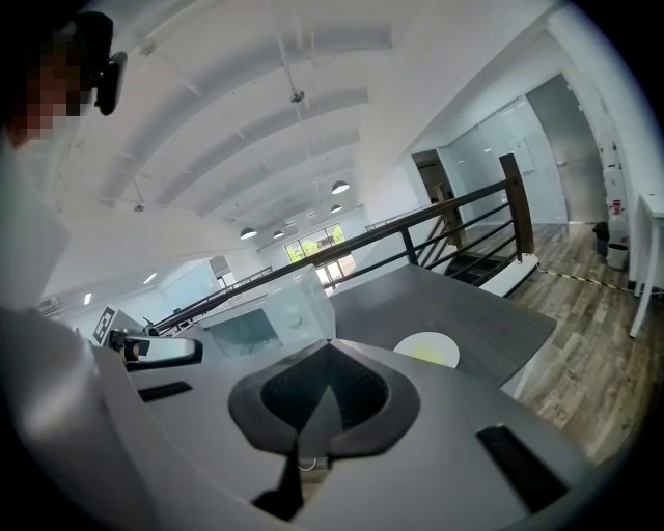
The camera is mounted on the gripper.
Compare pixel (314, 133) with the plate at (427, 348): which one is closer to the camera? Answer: plate at (427, 348)
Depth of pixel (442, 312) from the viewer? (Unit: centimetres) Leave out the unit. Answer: 41.7
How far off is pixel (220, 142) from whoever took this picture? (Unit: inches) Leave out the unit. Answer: 94.9
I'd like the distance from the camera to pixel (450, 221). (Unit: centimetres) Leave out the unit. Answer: 252.8
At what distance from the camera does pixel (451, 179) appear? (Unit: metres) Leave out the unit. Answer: 3.372
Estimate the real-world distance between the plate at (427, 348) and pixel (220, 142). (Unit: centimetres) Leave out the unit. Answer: 433.9
